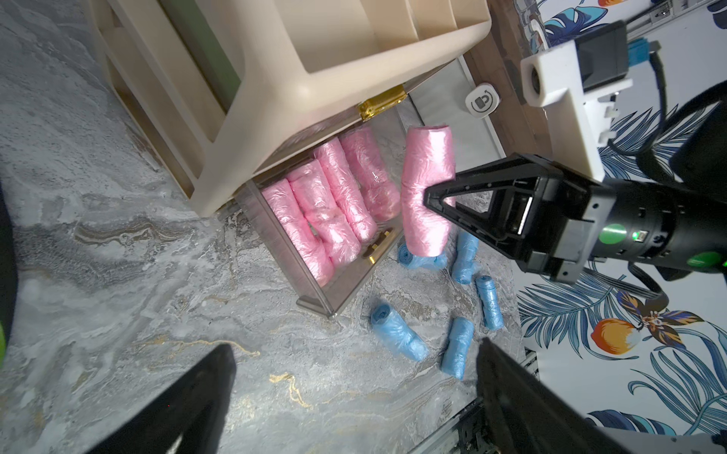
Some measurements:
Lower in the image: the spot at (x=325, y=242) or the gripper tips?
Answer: In the image, the gripper tips appear lower than the spot at (x=325, y=242).
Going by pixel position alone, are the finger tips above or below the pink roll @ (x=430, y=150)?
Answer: The finger tips appear below the pink roll @ (x=430, y=150) in the camera image.
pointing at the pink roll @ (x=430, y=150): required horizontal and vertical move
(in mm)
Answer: 59 millimeters right and 38 millimeters up, then it's aligned.
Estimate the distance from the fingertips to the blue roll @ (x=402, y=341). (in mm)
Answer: 326 millimeters.
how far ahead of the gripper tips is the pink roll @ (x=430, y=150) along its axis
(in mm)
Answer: 146 millimeters more.
